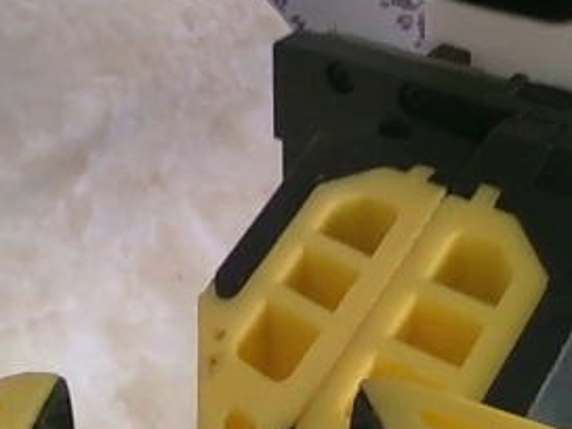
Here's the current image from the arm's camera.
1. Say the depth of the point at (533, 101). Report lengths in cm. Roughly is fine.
approximately 15 centimetres
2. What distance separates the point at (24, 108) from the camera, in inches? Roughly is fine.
approximately 16 inches
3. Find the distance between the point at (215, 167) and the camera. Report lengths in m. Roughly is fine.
approximately 0.50 metres
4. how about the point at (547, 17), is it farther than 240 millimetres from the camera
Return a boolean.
false
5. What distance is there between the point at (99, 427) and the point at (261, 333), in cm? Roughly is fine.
approximately 25 centimetres
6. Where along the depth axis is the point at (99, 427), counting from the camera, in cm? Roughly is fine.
approximately 35 centimetres
